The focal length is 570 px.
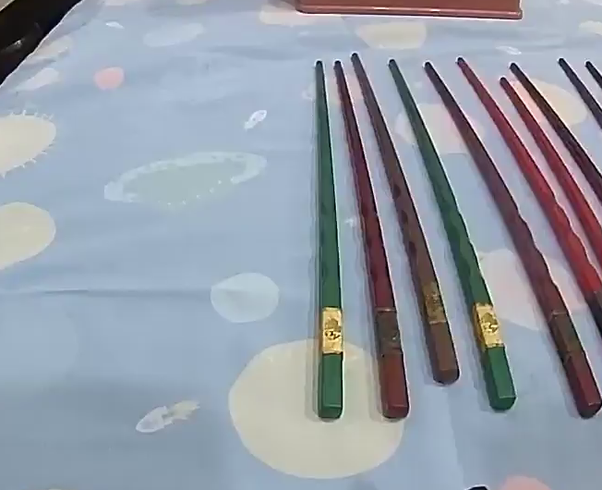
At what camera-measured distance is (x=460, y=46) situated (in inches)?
14.30

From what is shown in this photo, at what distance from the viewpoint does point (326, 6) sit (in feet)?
1.371

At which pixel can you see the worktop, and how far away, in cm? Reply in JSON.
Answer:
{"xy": [121, 322], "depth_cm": 19.7}

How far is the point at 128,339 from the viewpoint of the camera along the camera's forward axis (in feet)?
0.627

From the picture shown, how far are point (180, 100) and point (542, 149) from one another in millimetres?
199

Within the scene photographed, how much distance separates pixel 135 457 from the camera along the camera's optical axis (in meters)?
0.157

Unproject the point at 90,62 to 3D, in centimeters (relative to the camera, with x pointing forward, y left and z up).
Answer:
(36.9, 14.3, 13.3)

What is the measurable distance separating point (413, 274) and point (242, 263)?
6.5 centimetres

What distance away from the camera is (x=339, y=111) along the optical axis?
0.982 ft

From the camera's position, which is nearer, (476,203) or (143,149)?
(476,203)

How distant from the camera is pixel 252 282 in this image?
0.209 meters

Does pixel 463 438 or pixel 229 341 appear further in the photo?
pixel 229 341

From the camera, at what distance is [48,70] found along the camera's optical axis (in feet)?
1.210

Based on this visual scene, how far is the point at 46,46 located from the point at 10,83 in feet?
0.206

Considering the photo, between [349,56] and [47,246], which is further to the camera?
[349,56]

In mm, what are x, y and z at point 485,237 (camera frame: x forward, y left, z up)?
(226, -76, 5)

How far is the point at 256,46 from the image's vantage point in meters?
0.368

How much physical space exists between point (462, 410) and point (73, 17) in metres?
0.464
